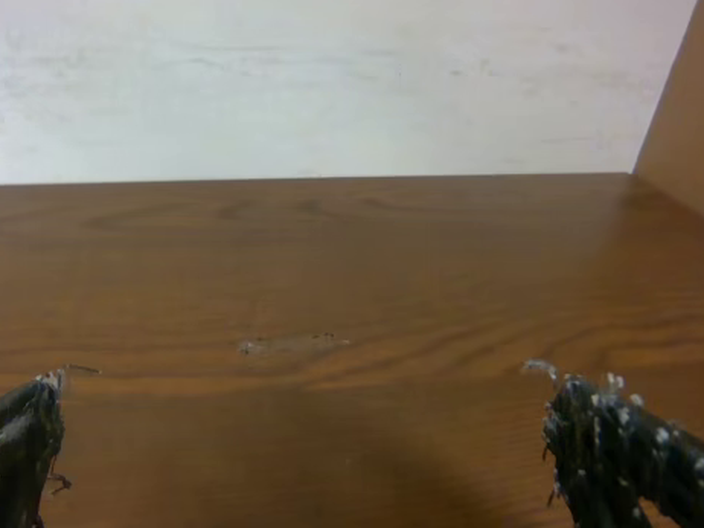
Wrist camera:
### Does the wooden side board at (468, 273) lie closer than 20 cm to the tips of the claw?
no

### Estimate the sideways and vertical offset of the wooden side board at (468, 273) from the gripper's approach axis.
right: 16.0 cm, down: 13.8 cm

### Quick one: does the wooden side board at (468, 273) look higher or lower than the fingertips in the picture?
higher

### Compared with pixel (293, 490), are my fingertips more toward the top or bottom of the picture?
top

